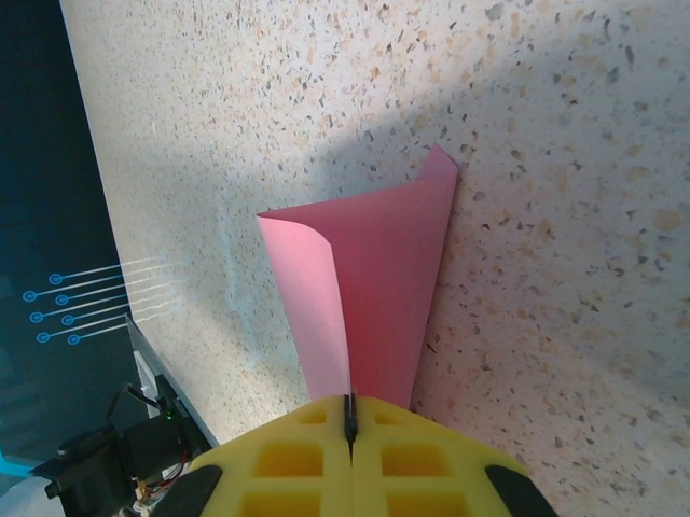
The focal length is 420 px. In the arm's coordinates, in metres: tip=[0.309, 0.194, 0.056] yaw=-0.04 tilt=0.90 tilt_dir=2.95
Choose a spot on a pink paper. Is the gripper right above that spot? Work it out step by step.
Pink paper: pixel (356, 261)
Spot straight below the gripper: (486, 345)
Error right in the image: about -0.019 m
Error up in the image: about 0.028 m
Image right, in the arm's axes = (cos(yaw), sin(yaw)) = (cos(-0.04), sin(-0.04)) = (0.999, -0.040)
Image up, in the arm's axes = (-sin(yaw), cos(yaw)) = (0.040, 0.999)
Move = error right * image right + error up * image up = -0.019 * (0.999, -0.040) + 0.028 * (0.040, 0.999) = (-0.018, 0.029) m
New position = tip + move = (0.309, 0.194) + (-0.018, 0.029) = (0.291, 0.223) m
Length of the move = sqrt((-0.018)^2 + 0.029^2) = 0.034 m
Lined up (within 0.02 m)? 0.034 >= 0.02, so no
